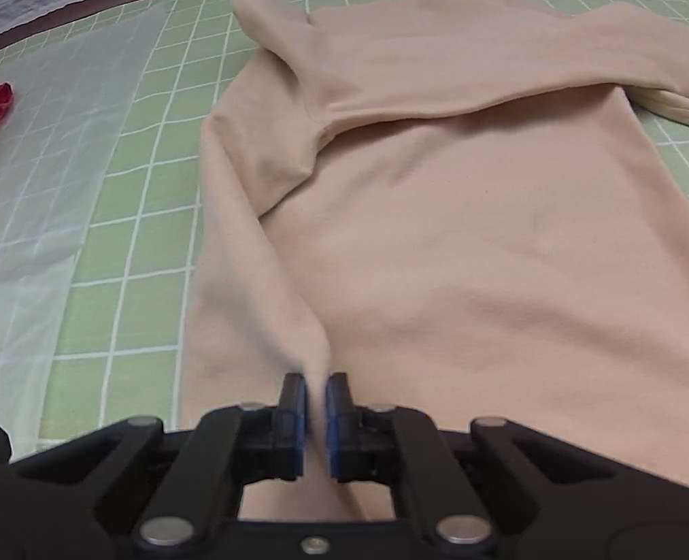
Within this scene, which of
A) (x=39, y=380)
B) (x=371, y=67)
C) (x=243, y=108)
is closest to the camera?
(x=39, y=380)

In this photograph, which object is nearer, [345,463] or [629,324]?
[345,463]

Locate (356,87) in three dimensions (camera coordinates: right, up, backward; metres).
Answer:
(0.009, 0.127, -0.319)

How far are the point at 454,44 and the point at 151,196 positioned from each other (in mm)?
241

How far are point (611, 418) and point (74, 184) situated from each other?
1.163ft

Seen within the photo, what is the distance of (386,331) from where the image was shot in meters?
0.22

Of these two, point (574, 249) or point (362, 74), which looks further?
point (362, 74)

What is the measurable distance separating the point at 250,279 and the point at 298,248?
83 millimetres

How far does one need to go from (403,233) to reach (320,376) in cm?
12.2

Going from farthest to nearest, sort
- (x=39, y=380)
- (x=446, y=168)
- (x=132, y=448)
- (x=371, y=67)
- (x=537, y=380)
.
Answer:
(x=371, y=67)
(x=446, y=168)
(x=39, y=380)
(x=537, y=380)
(x=132, y=448)

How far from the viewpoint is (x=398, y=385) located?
0.672ft

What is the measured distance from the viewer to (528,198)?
0.838 feet

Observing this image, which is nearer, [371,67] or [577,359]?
[577,359]

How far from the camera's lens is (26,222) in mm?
305

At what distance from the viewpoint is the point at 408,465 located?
75 mm

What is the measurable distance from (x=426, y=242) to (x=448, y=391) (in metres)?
0.08

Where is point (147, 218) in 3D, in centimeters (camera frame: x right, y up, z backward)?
(-11.9, 3.7, -28.9)

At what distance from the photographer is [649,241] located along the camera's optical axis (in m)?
0.23

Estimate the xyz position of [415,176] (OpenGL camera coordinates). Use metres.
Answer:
(0.040, 0.057, -0.274)

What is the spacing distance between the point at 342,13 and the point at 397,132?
0.21 m

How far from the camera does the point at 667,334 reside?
0.666 feet

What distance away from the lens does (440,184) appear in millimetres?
268

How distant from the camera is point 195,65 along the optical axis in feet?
1.30
